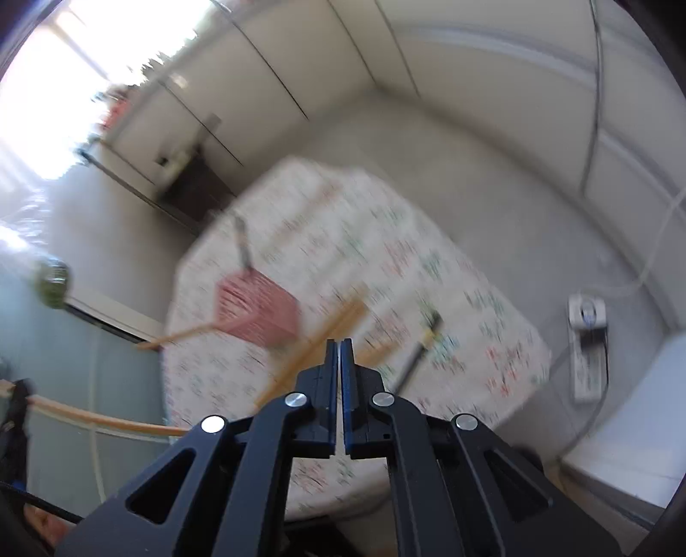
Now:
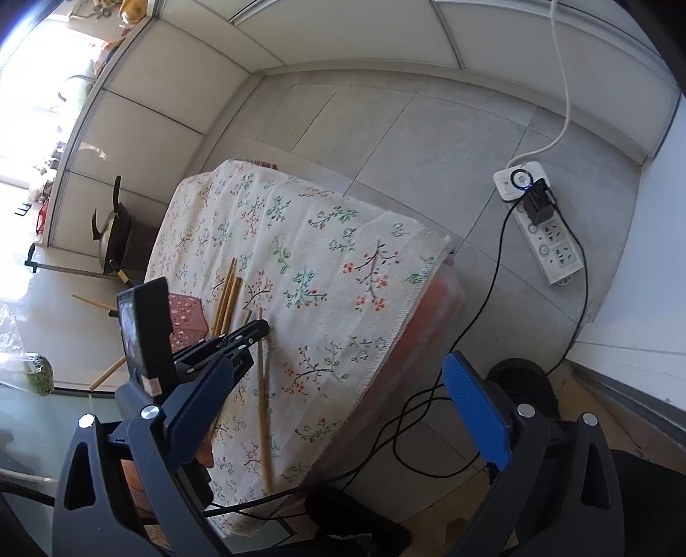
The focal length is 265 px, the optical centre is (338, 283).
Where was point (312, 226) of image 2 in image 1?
[467, 299]
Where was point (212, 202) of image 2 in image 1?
[341, 209]
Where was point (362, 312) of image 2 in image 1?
[490, 391]
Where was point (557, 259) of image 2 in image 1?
[586, 384]
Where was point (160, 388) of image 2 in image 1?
moved
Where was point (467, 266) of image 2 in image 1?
hidden
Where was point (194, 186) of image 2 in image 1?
[312, 174]
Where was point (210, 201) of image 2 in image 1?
[338, 206]
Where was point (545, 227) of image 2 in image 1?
[588, 356]
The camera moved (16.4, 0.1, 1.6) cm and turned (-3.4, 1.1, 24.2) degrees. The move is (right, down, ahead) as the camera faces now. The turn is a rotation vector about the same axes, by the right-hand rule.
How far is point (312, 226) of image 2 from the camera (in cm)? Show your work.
Same point in image 1: (467, 299)
Lens distortion: too large to triangulate
Depth ≈ 26.9 cm
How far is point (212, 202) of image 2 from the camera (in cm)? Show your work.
Same point in image 1: (341, 209)
Lens distortion: too large to triangulate
Depth ≈ 42.9 cm
